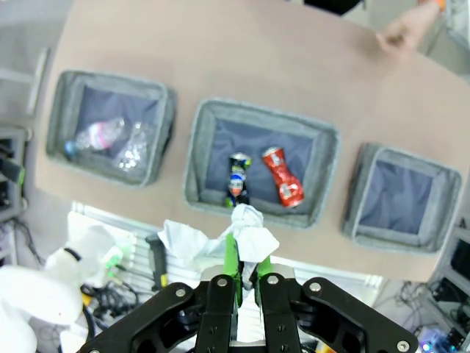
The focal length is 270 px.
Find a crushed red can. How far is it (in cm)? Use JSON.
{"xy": [289, 187], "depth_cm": 54.7}
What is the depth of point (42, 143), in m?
0.601
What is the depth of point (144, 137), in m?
0.581
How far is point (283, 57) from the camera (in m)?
0.545
